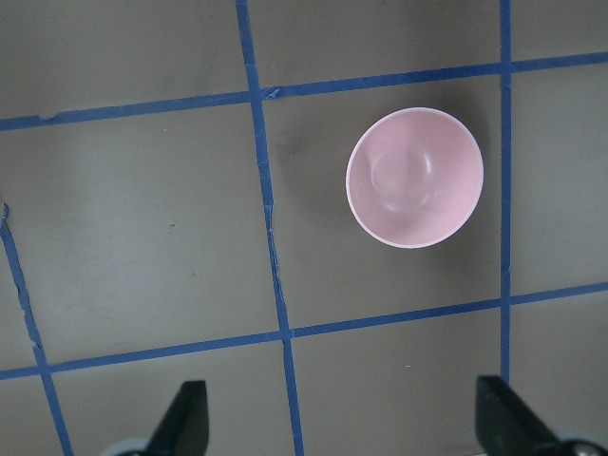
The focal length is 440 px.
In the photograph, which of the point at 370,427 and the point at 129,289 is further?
the point at 370,427

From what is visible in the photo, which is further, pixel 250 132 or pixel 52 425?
pixel 52 425

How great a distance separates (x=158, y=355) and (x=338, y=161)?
26.5 centimetres

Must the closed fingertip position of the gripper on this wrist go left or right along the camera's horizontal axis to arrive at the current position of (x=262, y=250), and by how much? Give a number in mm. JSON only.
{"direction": "left", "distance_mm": 54}

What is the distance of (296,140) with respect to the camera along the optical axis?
409 mm

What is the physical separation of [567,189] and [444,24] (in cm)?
20.8

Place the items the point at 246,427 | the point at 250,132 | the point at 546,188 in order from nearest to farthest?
the point at 250,132 → the point at 546,188 → the point at 246,427

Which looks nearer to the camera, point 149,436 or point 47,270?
point 47,270

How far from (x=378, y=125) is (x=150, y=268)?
0.25 m

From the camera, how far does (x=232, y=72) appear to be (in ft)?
1.28

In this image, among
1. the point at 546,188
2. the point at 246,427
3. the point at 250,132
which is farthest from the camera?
the point at 246,427

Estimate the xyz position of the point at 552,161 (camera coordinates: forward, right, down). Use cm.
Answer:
(43.7, 24.6, -6.8)

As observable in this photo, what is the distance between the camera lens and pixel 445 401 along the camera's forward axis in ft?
1.61

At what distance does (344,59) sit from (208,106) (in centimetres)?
12.9

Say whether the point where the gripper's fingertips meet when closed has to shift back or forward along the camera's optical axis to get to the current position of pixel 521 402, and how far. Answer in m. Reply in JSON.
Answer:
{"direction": "back", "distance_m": 0.035}

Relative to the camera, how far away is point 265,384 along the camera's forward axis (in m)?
0.46

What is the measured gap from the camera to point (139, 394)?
0.45m

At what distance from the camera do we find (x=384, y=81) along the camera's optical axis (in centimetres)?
40.5

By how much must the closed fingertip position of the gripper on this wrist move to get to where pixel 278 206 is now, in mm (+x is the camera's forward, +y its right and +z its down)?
(262, -38, -80)

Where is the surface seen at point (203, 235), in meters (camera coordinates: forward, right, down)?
(0.421, -0.097, 0.005)

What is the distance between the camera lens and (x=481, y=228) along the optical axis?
44.8cm

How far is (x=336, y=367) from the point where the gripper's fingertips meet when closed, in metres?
0.32

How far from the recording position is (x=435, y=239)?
387 mm

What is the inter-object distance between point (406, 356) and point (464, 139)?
0.24m

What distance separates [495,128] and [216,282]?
30.9cm

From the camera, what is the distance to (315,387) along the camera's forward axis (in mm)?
471

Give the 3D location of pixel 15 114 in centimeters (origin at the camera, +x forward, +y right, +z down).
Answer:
(38.0, -25.1, -10.0)
